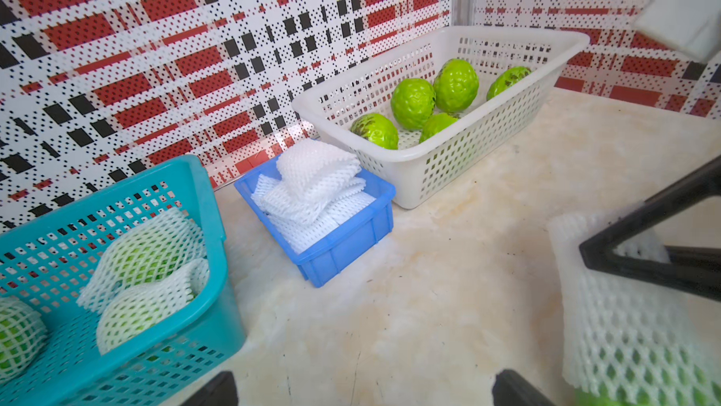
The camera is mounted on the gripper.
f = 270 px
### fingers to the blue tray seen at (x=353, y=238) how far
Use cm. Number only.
19.7

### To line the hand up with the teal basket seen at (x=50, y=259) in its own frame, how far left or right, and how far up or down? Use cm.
left by 37.2, down by 7.9

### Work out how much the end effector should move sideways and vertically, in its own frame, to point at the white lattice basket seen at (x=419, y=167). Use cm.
right by 5.7, up by 2.1

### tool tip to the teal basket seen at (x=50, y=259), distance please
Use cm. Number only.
43.2

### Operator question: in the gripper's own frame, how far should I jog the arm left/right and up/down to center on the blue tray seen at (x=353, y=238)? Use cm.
left by 1.1, down by 4.5

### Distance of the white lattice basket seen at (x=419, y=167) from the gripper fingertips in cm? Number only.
22.3

